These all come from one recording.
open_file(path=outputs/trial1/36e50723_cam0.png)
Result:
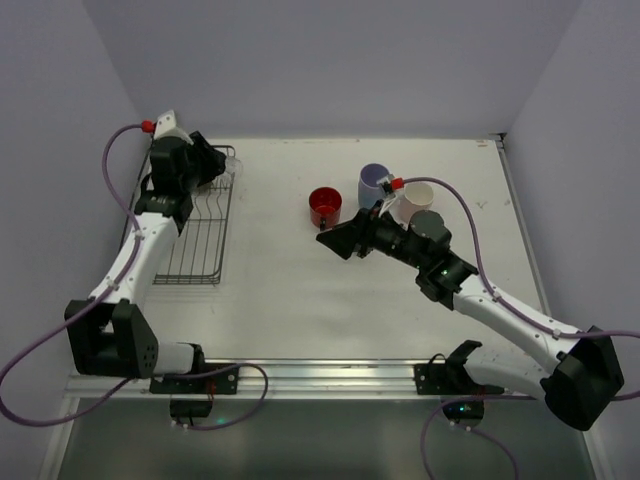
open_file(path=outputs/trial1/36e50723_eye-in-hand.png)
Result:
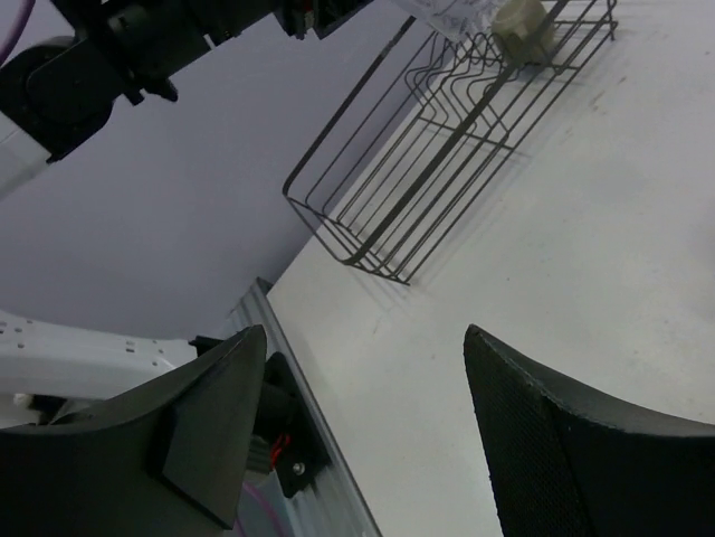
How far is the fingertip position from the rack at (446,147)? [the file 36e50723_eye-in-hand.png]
My estimate: 32.8 centimetres.
